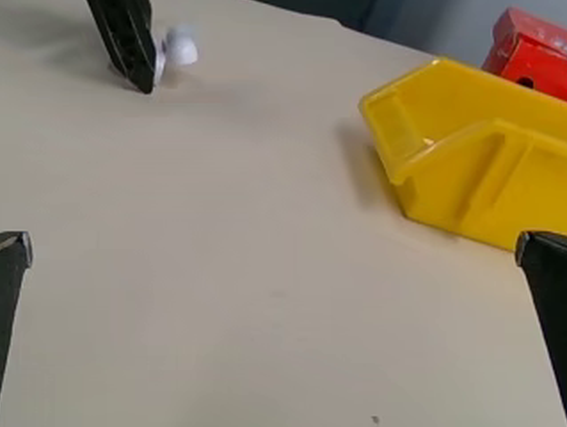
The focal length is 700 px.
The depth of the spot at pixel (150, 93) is 454 mm.
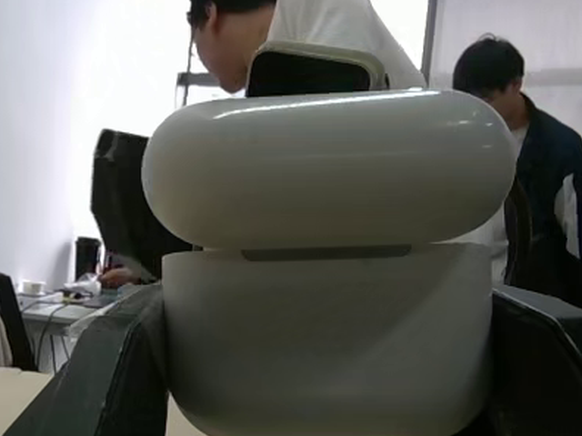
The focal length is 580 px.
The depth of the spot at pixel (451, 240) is 85 mm.
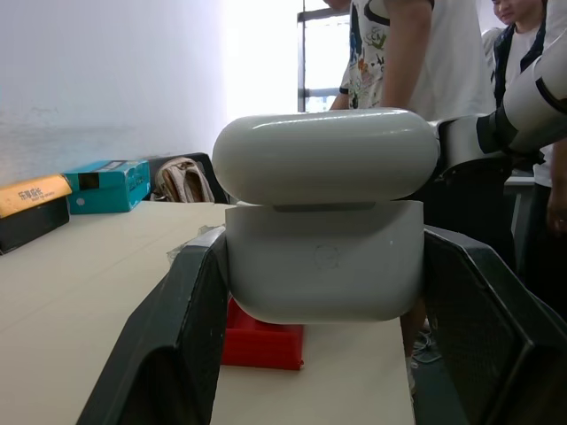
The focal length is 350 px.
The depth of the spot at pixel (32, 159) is 894 mm.
